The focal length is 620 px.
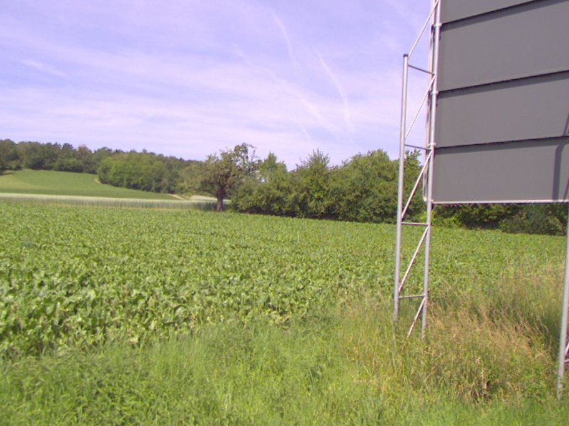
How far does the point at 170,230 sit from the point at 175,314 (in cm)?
2580

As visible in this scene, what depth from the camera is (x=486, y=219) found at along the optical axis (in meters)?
57.5

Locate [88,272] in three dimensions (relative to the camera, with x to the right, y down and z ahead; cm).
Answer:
(-391, 114, 1194)

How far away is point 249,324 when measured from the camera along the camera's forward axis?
26.4ft

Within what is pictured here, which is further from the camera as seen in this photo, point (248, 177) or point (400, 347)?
point (248, 177)

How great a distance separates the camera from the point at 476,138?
865cm

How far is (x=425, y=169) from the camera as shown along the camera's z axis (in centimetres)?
884

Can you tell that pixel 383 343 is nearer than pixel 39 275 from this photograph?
Yes

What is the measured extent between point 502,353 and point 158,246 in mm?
18648

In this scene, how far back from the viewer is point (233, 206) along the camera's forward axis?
68926 mm

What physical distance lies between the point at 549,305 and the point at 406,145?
3760 mm

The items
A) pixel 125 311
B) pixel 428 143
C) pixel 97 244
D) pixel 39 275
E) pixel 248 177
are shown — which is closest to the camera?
pixel 125 311

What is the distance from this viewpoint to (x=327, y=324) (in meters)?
7.95

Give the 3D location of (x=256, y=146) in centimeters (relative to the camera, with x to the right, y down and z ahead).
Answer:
(-337, -728, 7191)

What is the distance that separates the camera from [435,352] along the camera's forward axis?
277 inches

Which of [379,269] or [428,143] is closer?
[428,143]

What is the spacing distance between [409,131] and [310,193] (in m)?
54.1

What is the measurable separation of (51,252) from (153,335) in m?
12.8

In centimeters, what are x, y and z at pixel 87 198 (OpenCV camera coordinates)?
(-2445, -187, 7488)

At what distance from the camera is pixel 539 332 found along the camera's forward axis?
29.1ft

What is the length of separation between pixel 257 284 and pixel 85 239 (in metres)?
14.7

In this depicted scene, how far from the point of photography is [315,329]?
8.14 m

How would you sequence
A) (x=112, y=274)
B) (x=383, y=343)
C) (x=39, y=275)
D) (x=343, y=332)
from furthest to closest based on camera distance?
(x=112, y=274) → (x=39, y=275) → (x=343, y=332) → (x=383, y=343)
